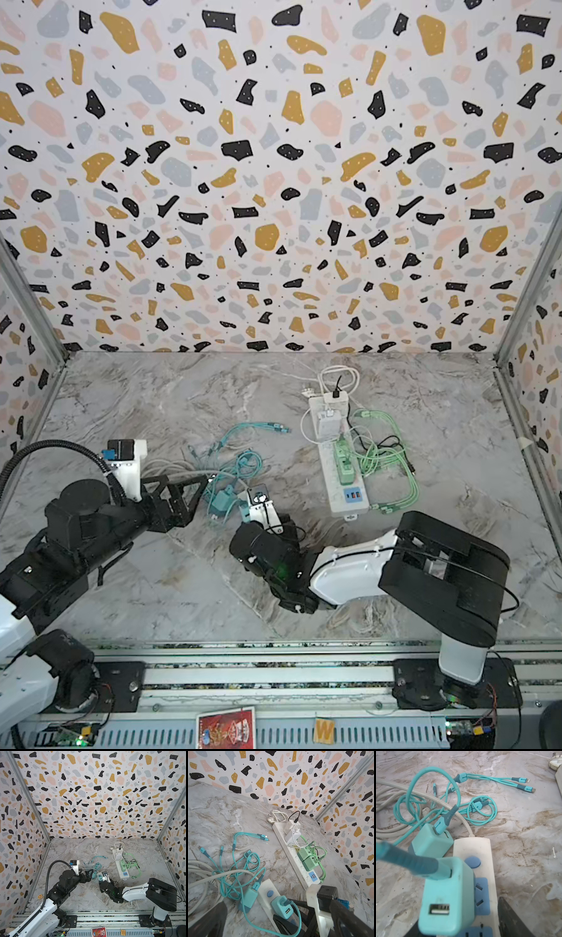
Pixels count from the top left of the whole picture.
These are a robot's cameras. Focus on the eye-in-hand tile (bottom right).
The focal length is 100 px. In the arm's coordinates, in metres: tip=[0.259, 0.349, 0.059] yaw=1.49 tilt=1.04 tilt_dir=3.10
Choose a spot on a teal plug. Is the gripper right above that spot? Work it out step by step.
Teal plug: pixel (449, 904)
Spot straight below the gripper: (469, 902)
Offset right in the picture ≈ -0.008 m
Offset up in the picture ≈ -0.005 m
Picture right, in the arm's axes = (cos(yaw), sin(yaw)) = (cos(1.49), sin(1.49)) = (0.081, 0.997)
Picture up, in the arm's axes = (-sin(yaw), cos(yaw)) = (-0.997, 0.081)
Move = offset right × picture right + offset up × picture up = -0.008 × (0.081, 0.997) + (-0.005) × (-0.997, 0.081) = (0.004, -0.008) m
Goal = tip + move = (0.259, 0.349) + (0.004, -0.008) = (0.263, 0.341) m
Length of the move = √(0.004² + (-0.008)²) = 0.009 m
Lined up (within 0.02 m)? 0.009 < 0.02, so yes
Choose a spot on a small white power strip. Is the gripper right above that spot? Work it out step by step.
Small white power strip: pixel (473, 847)
Spot straight below the gripper: (469, 902)
Offset right in the picture ≈ 0.005 m
Offset up in the picture ≈ 0.061 m
Picture right, in the arm's axes = (cos(yaw), sin(yaw)) = (cos(1.49), sin(1.49)) = (0.081, 0.997)
Picture up, in the arm's axes = (-sin(yaw), cos(yaw)) = (-0.997, 0.081)
Move = offset right × picture right + offset up × picture up = 0.005 × (0.081, 0.997) + 0.061 × (-0.997, 0.081) = (-0.060, 0.010) m
Goal = tip + move = (0.259, 0.349) + (-0.060, 0.010) = (0.199, 0.359) m
Length of the move = √((-0.060)² + 0.010²) = 0.061 m
Lined up (within 0.02 m)? 0.061 ≥ 0.02, so no
